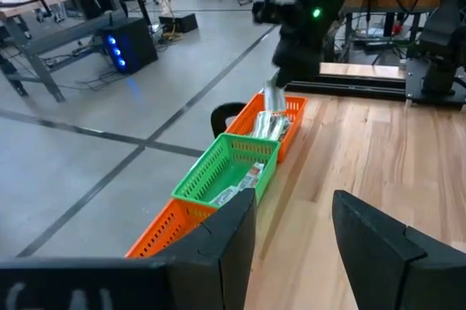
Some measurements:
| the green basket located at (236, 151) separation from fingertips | 15.3 inches |
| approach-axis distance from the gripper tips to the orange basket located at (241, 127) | 16.5 inches |
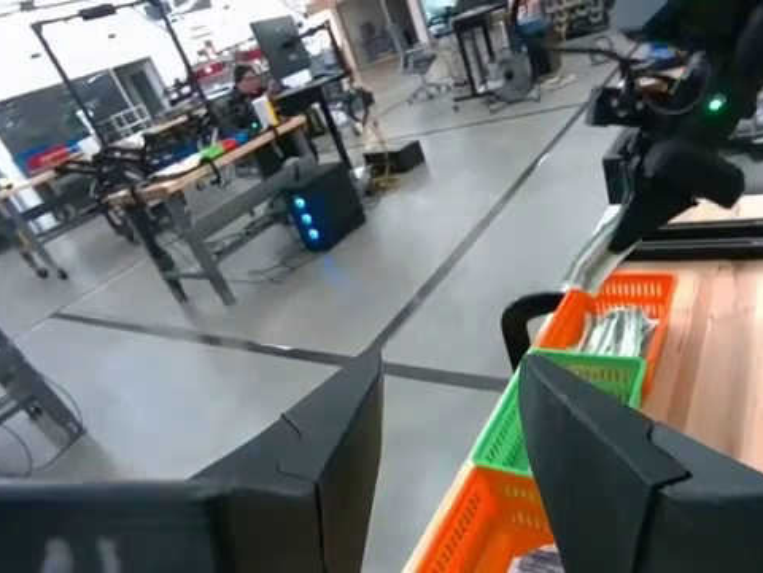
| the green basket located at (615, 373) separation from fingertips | 16.3 inches |
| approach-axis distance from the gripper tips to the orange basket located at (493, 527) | 9.3 inches |
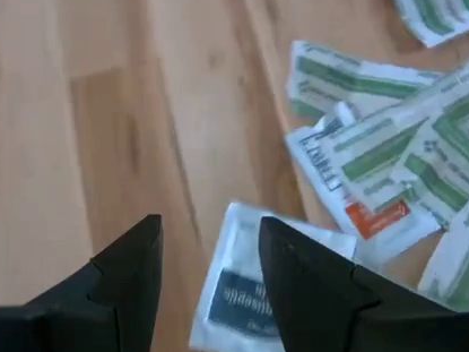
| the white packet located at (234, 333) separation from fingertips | 2.0 inches |
